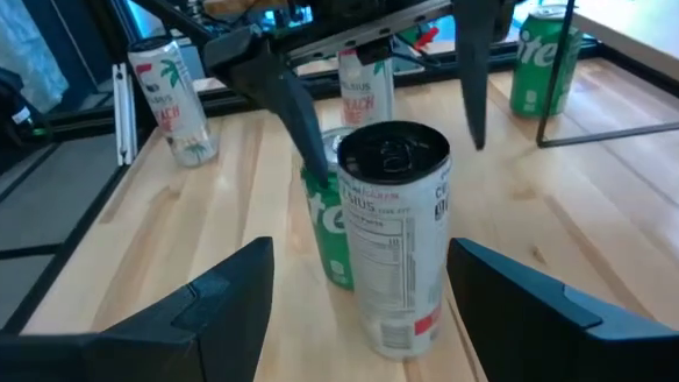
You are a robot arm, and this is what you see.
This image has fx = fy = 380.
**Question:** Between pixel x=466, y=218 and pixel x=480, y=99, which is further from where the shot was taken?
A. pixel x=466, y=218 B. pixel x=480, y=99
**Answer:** A. pixel x=466, y=218

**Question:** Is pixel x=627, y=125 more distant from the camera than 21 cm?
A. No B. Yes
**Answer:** B. Yes

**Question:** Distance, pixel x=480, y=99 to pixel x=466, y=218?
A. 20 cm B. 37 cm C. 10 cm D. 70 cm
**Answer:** A. 20 cm

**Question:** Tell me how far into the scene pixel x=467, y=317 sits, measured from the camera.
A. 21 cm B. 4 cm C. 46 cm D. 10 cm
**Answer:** D. 10 cm

